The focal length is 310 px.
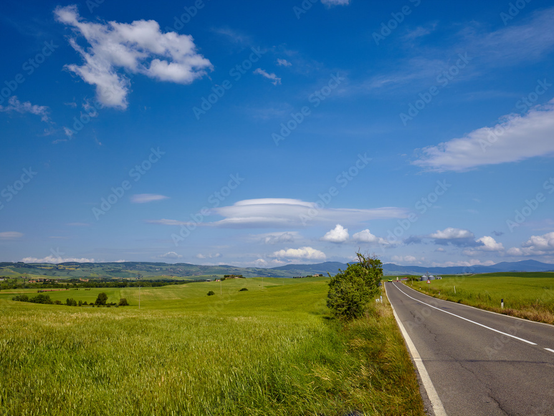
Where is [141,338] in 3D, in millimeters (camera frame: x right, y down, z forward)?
(-5996, 5804, 13394)

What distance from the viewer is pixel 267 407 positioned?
18.6 feet

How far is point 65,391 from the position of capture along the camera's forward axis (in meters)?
6.43

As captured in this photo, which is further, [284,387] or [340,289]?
[340,289]

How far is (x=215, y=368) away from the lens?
8028 mm

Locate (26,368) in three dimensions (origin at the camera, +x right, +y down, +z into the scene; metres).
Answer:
(-6.92, 4.47, 8.23)

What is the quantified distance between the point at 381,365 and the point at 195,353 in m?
5.98

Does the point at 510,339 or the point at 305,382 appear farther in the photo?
the point at 510,339

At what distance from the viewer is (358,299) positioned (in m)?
18.7

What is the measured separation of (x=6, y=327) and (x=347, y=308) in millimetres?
17885

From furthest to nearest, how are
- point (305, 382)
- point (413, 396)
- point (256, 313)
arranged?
1. point (256, 313)
2. point (305, 382)
3. point (413, 396)

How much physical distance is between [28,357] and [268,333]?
30.5 feet

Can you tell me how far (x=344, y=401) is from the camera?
5833 mm

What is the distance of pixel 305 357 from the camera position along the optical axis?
9293 mm

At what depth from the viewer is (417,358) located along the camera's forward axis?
9454 millimetres

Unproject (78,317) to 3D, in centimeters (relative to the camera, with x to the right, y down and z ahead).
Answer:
(-1464, 812, 2216)

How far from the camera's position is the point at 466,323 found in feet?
55.9

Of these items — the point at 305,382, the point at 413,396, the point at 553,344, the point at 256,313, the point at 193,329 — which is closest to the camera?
the point at 413,396

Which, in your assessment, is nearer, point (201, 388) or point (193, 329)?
point (201, 388)

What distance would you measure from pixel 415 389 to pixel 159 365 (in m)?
6.80

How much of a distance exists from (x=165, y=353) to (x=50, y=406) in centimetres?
475

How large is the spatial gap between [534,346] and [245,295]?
69452mm

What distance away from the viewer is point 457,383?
705cm
